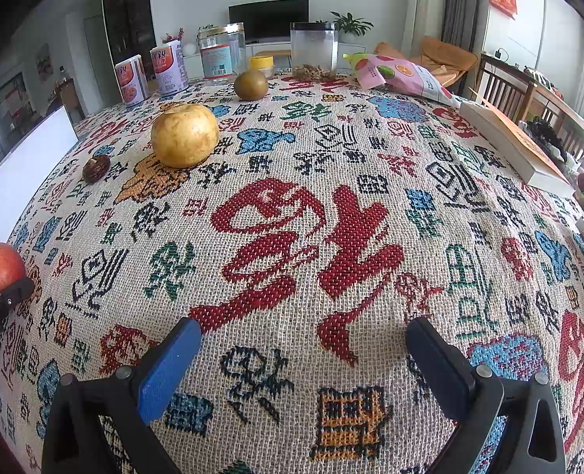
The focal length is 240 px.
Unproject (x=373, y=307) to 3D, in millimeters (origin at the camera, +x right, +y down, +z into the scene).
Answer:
(40, 35, 111)

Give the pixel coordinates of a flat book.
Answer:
(515, 145)

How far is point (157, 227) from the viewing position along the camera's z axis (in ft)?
0.499

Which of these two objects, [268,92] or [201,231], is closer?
[201,231]

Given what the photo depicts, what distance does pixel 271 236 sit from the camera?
0.142 meters

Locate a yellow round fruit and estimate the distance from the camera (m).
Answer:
(185, 135), 0.165 m

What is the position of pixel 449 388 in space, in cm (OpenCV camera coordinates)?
(5.3, 5.0, 5.6)

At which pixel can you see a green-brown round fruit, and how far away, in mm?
(251, 84), 274 mm

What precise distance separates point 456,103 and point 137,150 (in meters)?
0.502

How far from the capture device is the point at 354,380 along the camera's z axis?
8.9 centimetres

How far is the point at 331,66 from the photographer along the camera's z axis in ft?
1.120

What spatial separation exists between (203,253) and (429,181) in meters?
0.177

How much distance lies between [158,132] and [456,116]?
1.336 ft

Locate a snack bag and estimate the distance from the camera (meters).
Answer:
(401, 75), 0.296 meters

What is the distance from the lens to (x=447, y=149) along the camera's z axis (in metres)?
0.204

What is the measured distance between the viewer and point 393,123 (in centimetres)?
24.0

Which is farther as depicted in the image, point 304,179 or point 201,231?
point 304,179

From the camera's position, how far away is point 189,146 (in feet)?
0.567

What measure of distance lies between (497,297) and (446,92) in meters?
0.388

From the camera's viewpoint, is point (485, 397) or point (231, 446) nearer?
point (485, 397)

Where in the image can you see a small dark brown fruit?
[96,169]

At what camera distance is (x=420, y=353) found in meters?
0.082
